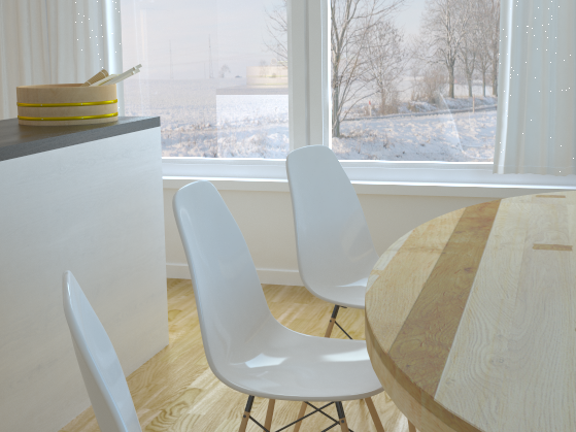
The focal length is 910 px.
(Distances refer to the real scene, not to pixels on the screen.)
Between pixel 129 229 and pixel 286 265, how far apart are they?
1.44 m

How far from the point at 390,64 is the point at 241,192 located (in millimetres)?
993

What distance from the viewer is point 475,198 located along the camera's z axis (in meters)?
4.37

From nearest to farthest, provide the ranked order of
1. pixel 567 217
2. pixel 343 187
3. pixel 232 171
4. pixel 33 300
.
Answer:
pixel 567 217 < pixel 33 300 < pixel 343 187 < pixel 232 171

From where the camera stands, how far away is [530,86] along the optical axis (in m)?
4.10

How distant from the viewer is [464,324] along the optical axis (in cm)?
163

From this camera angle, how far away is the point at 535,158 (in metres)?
4.15

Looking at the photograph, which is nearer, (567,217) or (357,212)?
(567,217)

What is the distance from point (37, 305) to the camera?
9.22 feet

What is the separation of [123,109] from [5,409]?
2375 millimetres

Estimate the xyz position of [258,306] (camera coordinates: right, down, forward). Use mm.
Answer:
(-78, 234, 2364)

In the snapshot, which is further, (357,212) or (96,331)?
(357,212)

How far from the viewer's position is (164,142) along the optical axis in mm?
4869

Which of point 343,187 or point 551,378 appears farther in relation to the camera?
point 343,187

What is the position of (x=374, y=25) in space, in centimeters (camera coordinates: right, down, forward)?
(42, -93, 445)

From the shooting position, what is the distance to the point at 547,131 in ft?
13.4

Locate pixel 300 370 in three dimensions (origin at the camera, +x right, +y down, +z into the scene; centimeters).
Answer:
(3, 37, 221)

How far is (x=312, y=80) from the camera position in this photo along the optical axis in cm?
455

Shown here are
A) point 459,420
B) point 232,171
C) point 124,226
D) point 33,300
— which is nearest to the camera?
point 459,420

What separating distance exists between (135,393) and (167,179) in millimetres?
1689

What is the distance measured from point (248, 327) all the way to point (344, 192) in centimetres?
85

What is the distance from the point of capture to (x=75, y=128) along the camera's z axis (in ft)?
10.4

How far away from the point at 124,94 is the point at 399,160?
60.0 inches
